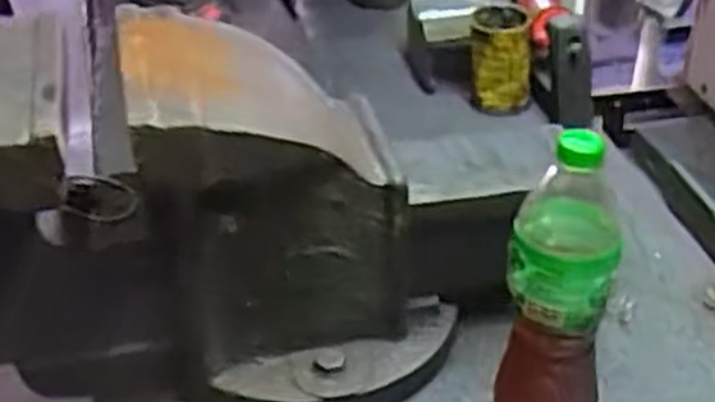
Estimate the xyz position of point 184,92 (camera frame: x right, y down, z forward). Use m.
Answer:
(-0.119, -0.075, 0.728)

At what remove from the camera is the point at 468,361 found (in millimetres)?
845

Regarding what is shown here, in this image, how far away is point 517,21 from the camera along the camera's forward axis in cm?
117.2

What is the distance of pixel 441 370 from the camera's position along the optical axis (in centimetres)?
83.3

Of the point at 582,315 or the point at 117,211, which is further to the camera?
the point at 117,211

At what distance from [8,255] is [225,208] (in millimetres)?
169

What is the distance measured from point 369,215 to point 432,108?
552mm

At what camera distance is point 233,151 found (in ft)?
2.183

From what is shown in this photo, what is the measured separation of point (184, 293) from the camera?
77.2cm

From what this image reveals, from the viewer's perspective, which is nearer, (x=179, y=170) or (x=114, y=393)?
(x=179, y=170)

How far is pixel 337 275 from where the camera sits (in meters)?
0.771

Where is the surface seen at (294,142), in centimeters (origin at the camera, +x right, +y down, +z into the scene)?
(-4.1, -3.9, 69.1)

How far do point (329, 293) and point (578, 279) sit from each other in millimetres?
219

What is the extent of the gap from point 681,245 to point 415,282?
0.308m

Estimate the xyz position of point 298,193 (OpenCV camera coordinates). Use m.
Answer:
(-0.041, -0.004, 0.727)

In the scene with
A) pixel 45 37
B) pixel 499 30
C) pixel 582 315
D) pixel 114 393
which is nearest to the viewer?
pixel 582 315

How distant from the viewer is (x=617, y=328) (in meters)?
0.884

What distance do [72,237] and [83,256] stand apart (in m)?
0.016

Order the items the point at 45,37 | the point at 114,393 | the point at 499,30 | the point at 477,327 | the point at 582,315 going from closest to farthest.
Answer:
the point at 582,315, the point at 45,37, the point at 114,393, the point at 477,327, the point at 499,30

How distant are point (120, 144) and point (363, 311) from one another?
0.495 m

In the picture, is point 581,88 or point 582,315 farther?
point 581,88

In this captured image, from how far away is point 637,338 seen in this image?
869mm

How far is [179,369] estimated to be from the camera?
790mm
